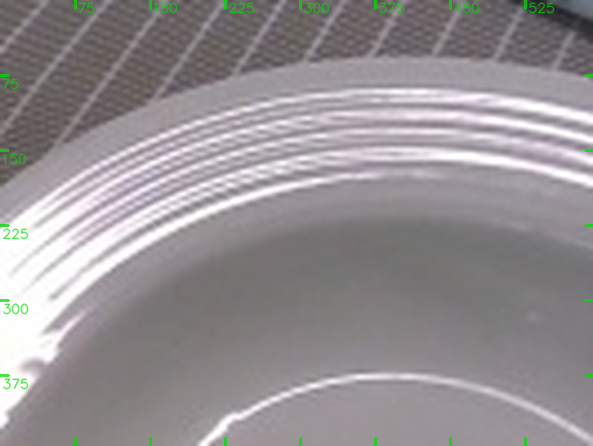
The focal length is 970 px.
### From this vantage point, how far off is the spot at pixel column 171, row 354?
Looks like 17.5 cm.

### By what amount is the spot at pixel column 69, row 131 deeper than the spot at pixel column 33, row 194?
4.9 cm farther.

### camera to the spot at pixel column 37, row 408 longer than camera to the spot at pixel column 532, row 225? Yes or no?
no

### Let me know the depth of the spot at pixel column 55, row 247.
Somewhere near 16.8 cm.

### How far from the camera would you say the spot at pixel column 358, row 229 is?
18.6 cm.

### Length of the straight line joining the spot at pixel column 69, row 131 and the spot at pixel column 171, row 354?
About 7.0 cm apart.

